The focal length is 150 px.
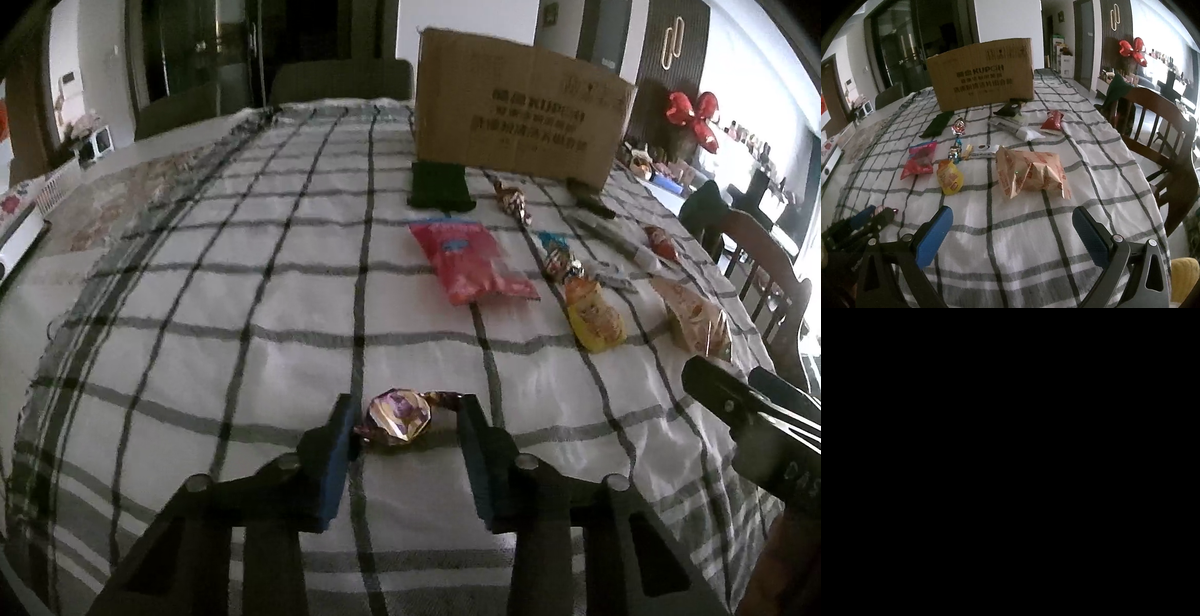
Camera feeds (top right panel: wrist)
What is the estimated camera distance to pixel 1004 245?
0.117 meters

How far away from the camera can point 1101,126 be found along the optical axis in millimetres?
222

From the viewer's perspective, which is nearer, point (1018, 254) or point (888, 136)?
point (1018, 254)

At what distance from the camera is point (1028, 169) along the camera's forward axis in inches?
5.14

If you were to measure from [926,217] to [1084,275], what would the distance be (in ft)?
0.573

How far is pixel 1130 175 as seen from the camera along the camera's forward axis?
150 mm

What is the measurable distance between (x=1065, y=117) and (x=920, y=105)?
490 millimetres

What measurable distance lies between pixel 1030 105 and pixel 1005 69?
0.096 meters

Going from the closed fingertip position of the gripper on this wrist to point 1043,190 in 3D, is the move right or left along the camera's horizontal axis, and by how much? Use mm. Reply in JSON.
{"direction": "right", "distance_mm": 32}

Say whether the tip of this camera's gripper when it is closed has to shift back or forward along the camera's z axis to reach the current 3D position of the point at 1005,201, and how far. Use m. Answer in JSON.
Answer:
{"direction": "forward", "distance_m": 0.021}

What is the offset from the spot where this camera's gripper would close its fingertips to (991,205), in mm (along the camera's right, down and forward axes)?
(-23, 8, 19)

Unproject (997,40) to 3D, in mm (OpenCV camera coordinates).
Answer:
(-30, -238, 208)

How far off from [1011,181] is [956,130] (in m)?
0.159

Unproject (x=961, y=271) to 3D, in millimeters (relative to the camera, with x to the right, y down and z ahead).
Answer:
(-47, 98, 100)

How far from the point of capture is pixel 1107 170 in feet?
0.534

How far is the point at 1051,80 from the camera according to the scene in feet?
1.440

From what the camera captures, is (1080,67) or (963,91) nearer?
(963,91)

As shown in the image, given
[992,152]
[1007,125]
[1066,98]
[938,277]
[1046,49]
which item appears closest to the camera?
[938,277]

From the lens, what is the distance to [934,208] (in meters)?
0.148

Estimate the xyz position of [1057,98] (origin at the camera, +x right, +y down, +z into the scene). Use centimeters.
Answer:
(10.8, -15.4, 31.8)

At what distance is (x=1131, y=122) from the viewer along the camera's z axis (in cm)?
34.9

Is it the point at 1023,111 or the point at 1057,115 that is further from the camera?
the point at 1023,111

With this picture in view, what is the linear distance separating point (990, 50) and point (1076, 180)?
0.902 ft

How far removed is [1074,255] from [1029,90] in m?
0.312

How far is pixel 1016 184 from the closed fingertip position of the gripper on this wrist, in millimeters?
17

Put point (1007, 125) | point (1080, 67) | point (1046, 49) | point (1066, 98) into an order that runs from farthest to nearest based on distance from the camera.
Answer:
point (1046, 49) → point (1080, 67) → point (1066, 98) → point (1007, 125)

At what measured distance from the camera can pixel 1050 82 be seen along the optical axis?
1.408ft
